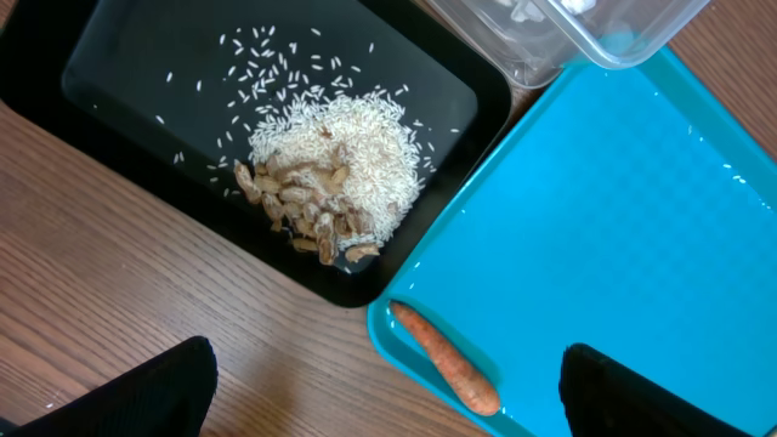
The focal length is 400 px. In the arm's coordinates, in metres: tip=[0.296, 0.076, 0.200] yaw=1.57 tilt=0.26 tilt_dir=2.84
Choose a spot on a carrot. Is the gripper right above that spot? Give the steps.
Carrot: pixel (474, 389)
Where the gripper would land: (367, 210)
Offset right in the picture ≈ 0.082 m
Offset up in the picture ≈ -0.140 m
Picture right, in the arm's axes = (cos(yaw), sin(yaw)) = (cos(1.57), sin(1.57)) = (0.001, 1.000)
Picture up, in the arm's axes = (-sin(yaw), cos(yaw)) = (-1.000, 0.001)
Move = offset right × picture right + offset up × picture up = 0.082 × (0.001, 1.000) + (-0.140) × (-1.000, 0.001) = (0.140, 0.082) m
Target = tip + move = (0.296, 0.076) + (0.140, 0.082) = (0.436, 0.158) m
Distance to move = √(0.140² + 0.082²) = 0.162 m
Lined up (within 0.02 m)? 0.162 ≥ 0.02, so no
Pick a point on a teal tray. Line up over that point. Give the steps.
Teal tray: pixel (597, 247)
Where the gripper would land: (367, 210)
Offset right in the picture ≈ 0.184 m
Offset up in the picture ≈ -0.034 m
Picture right, in the arm's axes = (cos(yaw), sin(yaw)) = (cos(1.57), sin(1.57)) = (0.001, 1.000)
Picture up, in the arm's axes = (-sin(yaw), cos(yaw)) = (-1.000, 0.001)
Move = offset right × picture right + offset up × picture up = 0.184 × (0.001, 1.000) + (-0.034) × (-1.000, 0.001) = (0.034, 0.184) m
Target = tip + move = (0.296, 0.076) + (0.034, 0.184) = (0.330, 0.260) m
Distance to move = √(0.034² + 0.184²) = 0.187 m
Lined up before moving (within 0.02 m)? 0.187 ≥ 0.02, so no
